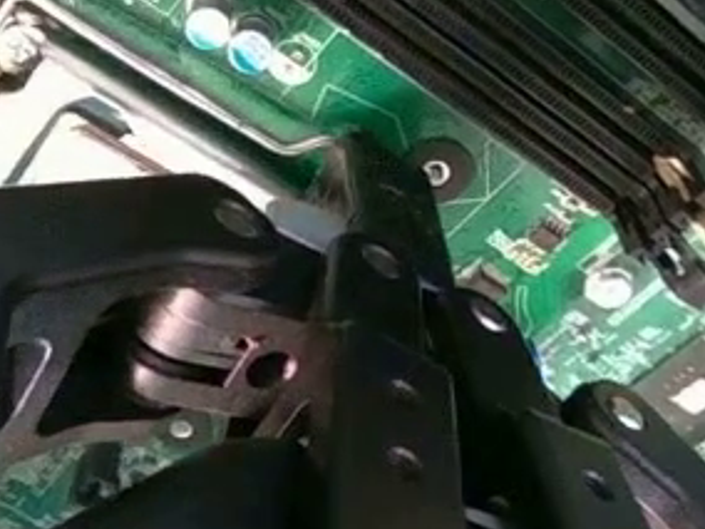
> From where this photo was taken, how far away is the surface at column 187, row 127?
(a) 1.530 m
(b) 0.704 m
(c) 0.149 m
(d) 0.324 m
c
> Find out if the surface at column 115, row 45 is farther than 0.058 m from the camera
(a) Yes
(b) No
a
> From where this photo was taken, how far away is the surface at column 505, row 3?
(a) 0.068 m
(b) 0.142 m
b
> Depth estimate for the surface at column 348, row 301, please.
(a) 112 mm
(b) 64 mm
a
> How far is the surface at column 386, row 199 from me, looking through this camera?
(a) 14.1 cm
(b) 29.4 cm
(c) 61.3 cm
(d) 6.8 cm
a
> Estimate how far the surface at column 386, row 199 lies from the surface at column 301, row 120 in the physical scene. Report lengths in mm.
22 mm
